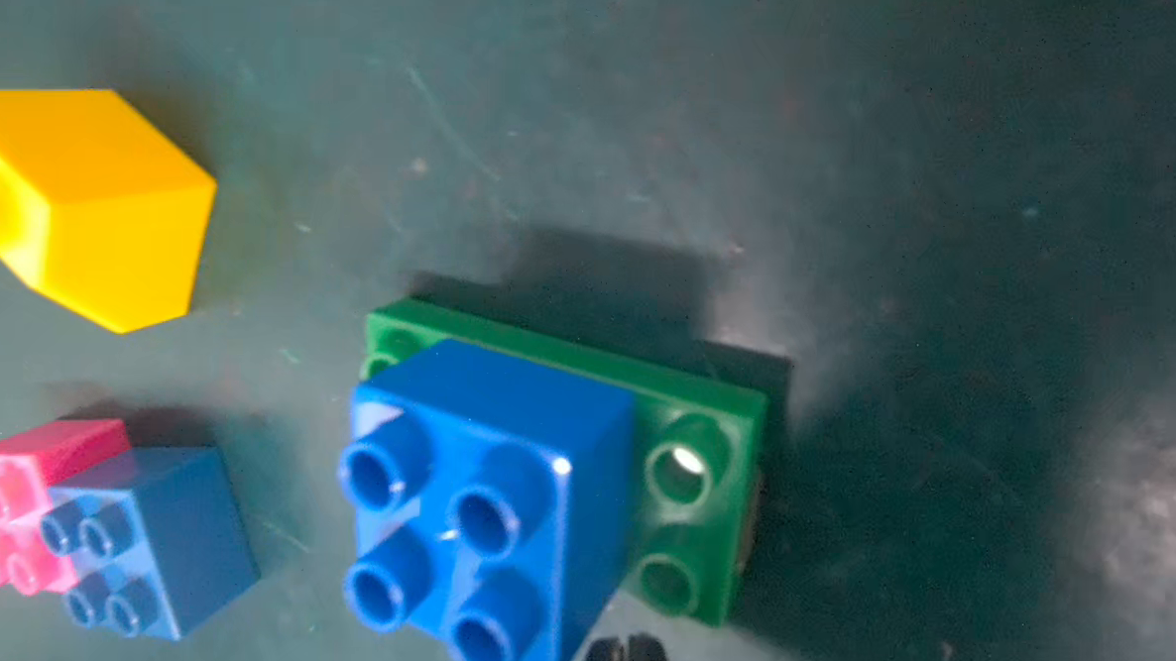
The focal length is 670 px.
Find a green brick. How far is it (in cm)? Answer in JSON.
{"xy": [689, 544], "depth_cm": 9.3}
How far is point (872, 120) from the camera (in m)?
0.082
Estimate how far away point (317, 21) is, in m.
0.112
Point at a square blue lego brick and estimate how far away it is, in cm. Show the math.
Location: (141, 523)
Opposite edges: (116, 457), (181, 638)
Span in the image = √((181 - 116)² + (638 - 457)²) = 192 px
Physical span ≈ 3.9 cm
Depth = focal length · physical span / span in the image = 670 · 3.9 / 192 = 13.6 cm
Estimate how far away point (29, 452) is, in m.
0.148
